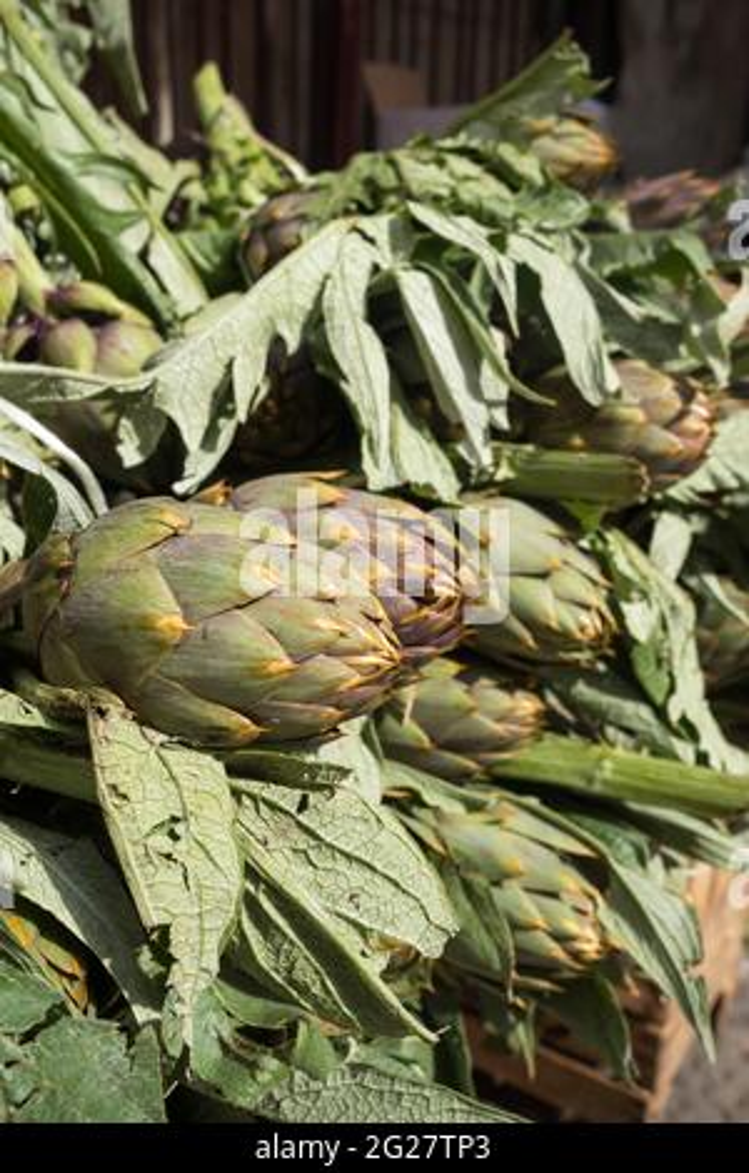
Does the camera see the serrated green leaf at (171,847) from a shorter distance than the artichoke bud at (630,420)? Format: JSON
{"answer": true}
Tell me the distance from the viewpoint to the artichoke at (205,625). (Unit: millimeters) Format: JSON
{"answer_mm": 697}
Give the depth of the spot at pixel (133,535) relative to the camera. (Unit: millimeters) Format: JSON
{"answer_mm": 712}
